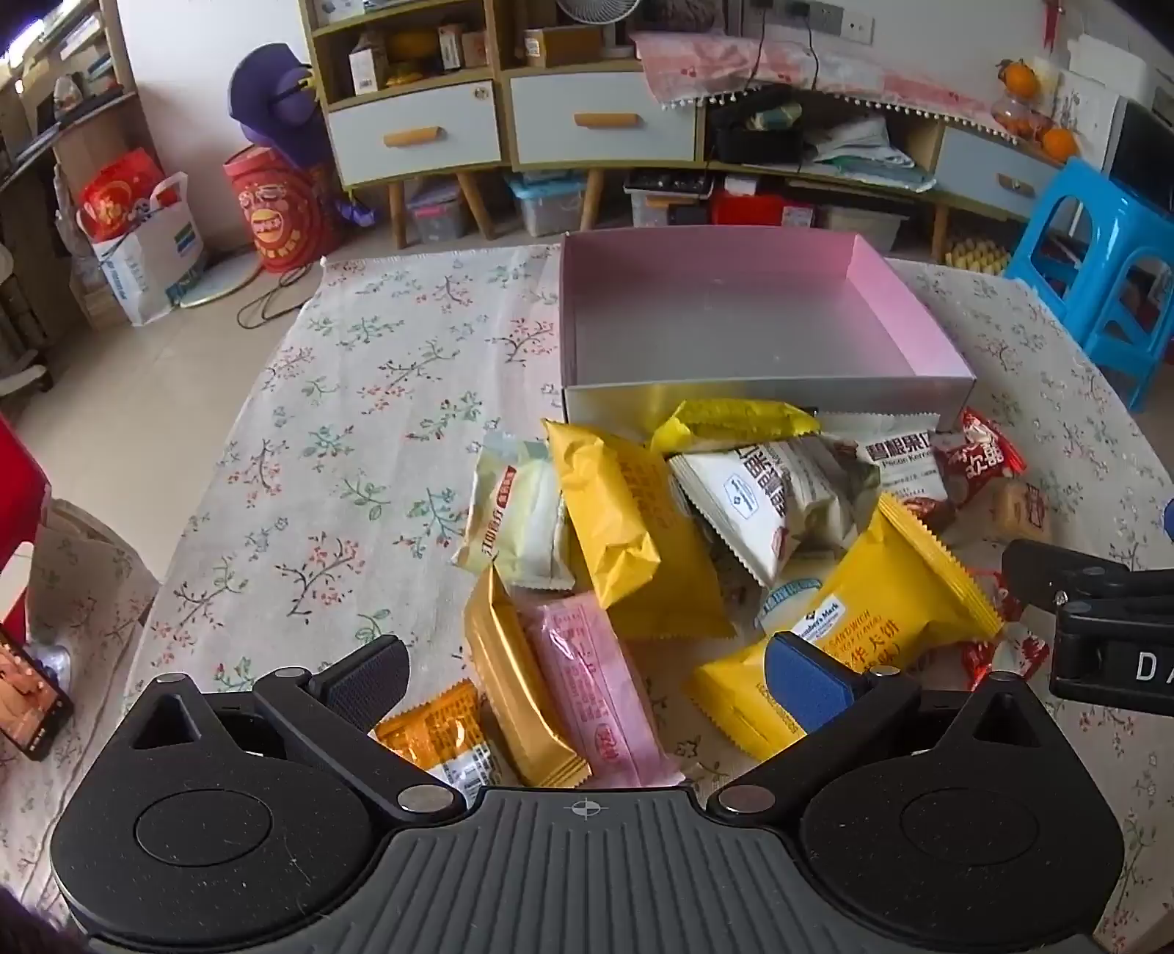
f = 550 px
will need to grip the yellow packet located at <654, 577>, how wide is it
0.048 m.
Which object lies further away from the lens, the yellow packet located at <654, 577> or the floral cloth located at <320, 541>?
The floral cloth.
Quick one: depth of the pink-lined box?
0.373 m.
